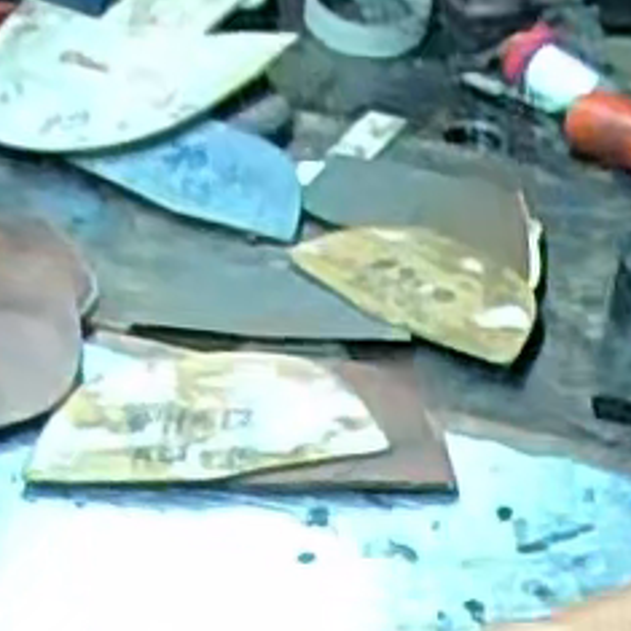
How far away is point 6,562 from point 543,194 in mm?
389

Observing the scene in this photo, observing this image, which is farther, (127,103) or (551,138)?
(551,138)

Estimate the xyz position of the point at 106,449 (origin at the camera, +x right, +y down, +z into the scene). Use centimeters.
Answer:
(-8.7, 5.6, 63.0)

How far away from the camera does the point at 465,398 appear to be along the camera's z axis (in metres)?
0.692

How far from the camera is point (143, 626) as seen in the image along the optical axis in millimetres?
566

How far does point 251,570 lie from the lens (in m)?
0.591

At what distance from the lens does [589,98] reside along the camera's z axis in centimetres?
93.4

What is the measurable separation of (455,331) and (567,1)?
1.424 ft

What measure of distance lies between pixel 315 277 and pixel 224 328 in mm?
63

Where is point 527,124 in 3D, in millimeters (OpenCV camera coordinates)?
(136, -122, 963)

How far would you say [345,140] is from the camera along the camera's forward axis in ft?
2.919

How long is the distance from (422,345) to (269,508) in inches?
5.98

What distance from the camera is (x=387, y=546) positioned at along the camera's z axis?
1.953 feet

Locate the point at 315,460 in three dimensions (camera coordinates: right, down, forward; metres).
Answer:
(0.000, 0.060, 0.620)

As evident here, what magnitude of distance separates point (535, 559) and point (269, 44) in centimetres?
42.1

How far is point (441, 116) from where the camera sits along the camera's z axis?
0.964 metres

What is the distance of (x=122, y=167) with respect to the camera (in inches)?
32.68

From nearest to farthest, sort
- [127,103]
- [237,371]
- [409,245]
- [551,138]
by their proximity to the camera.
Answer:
[237,371] < [409,245] < [127,103] < [551,138]

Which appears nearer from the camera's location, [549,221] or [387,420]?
[387,420]

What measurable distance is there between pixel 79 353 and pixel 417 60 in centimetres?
42.7

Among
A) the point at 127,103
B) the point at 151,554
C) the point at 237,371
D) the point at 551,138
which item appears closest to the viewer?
the point at 151,554

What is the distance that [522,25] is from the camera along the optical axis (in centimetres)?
105.7

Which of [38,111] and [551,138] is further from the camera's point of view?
[551,138]
